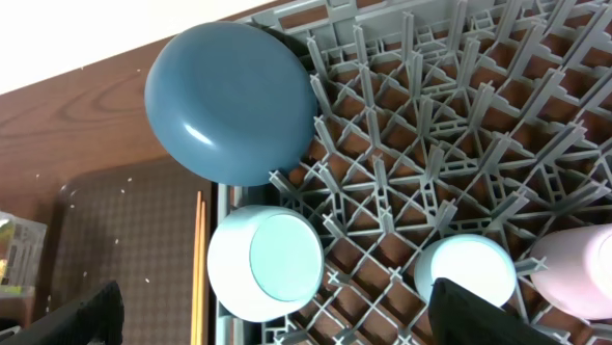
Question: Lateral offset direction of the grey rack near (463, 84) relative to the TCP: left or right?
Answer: Right, no doubt.

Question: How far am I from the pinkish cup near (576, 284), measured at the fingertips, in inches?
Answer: It's 10.4 in.

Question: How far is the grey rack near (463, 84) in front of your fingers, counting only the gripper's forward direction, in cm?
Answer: Estimated 32.3 cm.

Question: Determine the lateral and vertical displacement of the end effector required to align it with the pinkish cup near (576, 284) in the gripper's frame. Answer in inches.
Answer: It's 8.5 in right and 3.7 in down.

